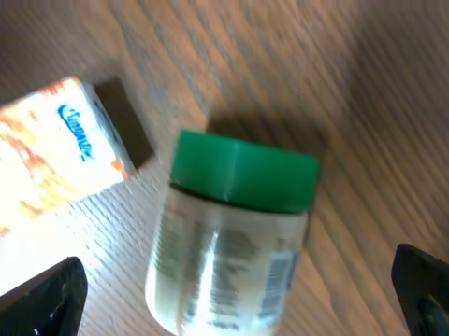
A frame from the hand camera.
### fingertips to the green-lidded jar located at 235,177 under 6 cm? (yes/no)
yes

